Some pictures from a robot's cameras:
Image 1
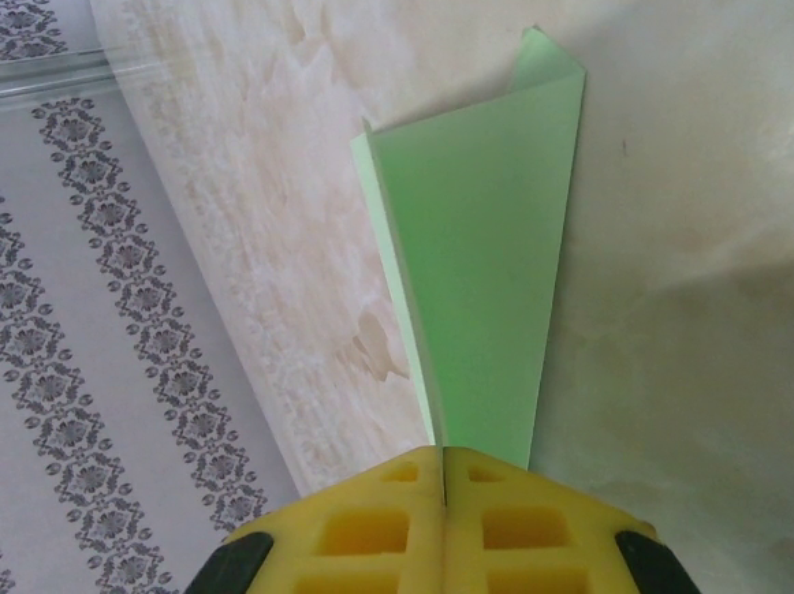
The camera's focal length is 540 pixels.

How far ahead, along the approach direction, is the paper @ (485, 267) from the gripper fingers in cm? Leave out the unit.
2.3
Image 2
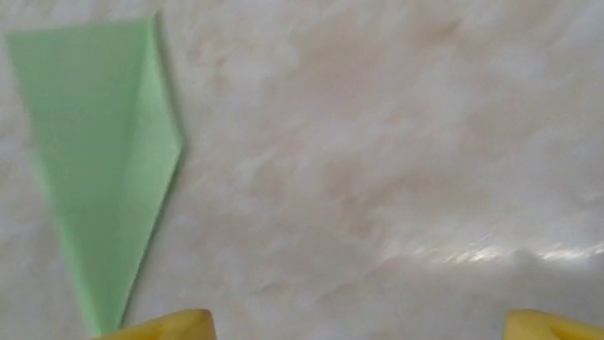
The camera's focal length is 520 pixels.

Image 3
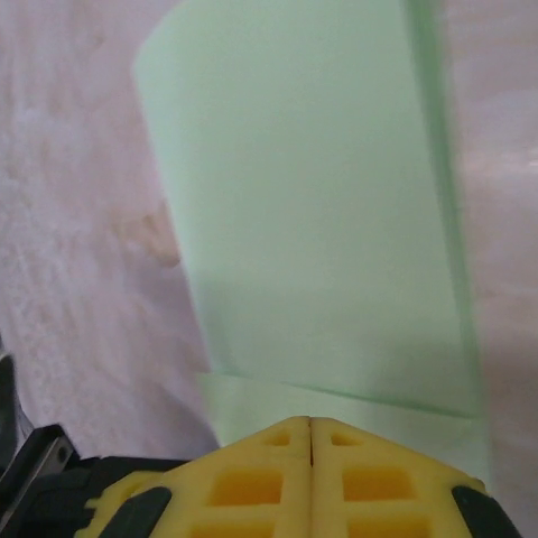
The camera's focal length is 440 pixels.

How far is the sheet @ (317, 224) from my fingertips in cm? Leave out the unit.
4.8
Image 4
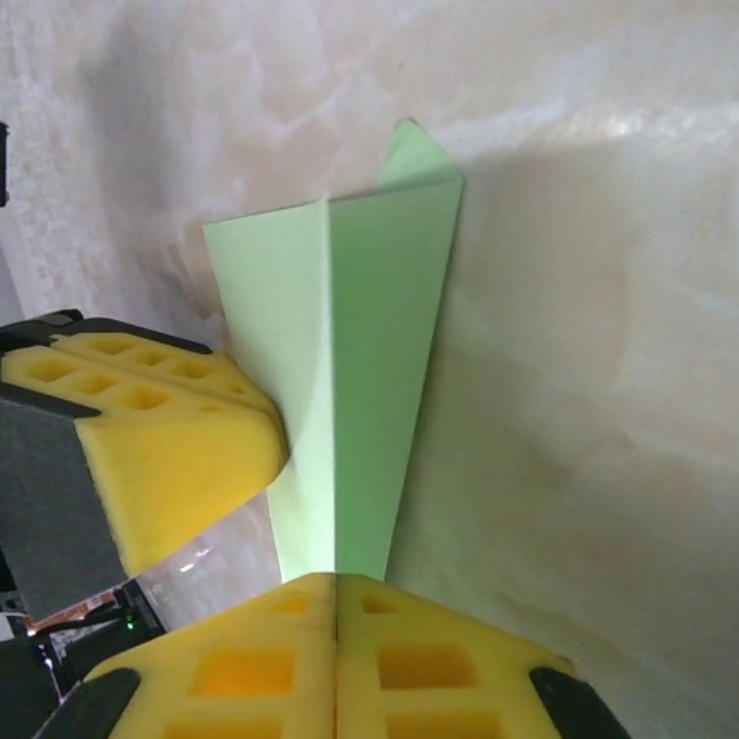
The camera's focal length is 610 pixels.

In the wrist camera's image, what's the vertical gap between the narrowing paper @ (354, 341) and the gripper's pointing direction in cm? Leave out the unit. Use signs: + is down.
-3.7
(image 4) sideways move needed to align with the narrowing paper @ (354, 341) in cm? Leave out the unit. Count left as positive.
-0.3
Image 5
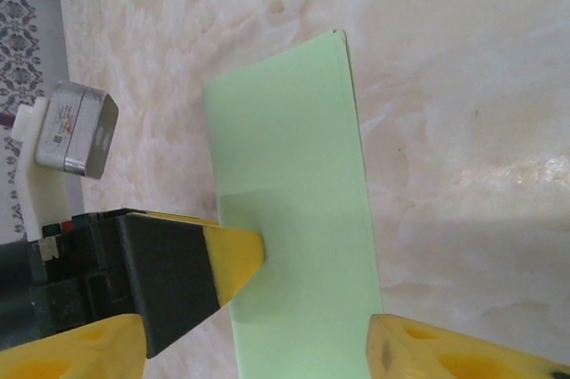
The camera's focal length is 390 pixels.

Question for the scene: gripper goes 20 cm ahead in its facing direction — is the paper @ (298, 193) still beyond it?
No
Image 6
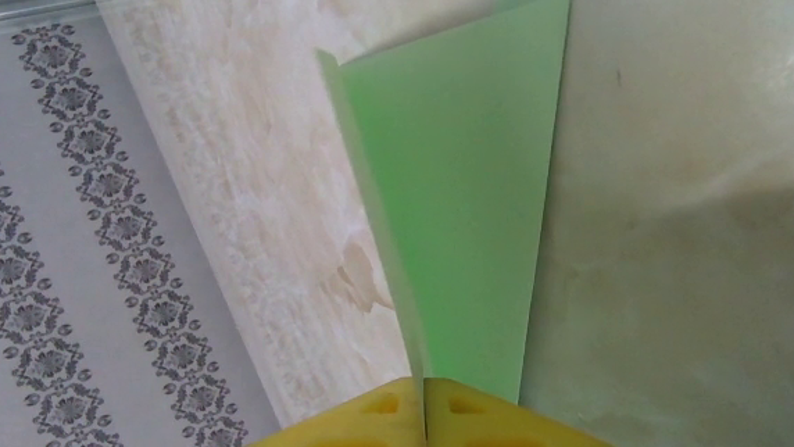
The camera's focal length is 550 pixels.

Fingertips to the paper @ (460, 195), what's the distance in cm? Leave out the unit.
3.9
